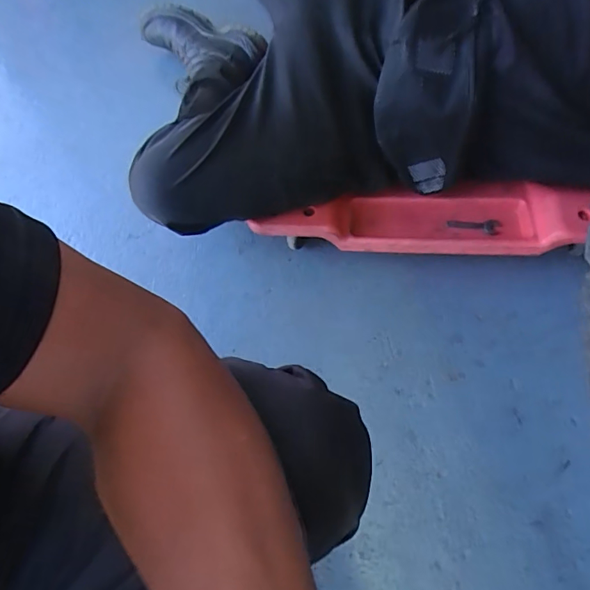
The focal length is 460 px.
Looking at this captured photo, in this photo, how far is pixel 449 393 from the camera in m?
0.666

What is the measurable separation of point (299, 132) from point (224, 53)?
38.1cm

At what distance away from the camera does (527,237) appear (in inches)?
26.54

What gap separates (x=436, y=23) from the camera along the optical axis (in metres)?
0.556

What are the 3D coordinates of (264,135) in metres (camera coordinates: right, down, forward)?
(-0.039, -0.212, 0.589)

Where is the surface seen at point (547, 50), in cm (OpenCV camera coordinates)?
(32.1, -31.1, 54.1)

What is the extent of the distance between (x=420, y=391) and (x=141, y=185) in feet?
1.581

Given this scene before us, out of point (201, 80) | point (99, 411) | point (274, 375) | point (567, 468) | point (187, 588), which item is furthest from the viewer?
point (201, 80)

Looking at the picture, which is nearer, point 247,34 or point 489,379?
point 489,379

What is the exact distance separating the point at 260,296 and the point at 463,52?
0.467 m

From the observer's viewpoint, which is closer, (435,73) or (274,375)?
(274,375)

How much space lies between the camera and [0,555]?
0.352 metres

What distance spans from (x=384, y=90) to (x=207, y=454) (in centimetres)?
51.7

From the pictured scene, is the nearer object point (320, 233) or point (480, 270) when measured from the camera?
point (320, 233)

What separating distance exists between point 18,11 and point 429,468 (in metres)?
1.464

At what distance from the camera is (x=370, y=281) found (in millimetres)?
734

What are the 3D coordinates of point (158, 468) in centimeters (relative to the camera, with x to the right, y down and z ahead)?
(-6.5, 8.2, 23.2)

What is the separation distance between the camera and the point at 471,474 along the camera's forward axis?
24.52 inches

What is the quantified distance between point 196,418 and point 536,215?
615 mm

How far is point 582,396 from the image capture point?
645 millimetres

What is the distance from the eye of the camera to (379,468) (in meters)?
0.638

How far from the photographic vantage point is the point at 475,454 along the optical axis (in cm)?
63.4

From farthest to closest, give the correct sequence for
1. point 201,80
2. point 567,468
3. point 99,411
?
1. point 201,80
2. point 567,468
3. point 99,411
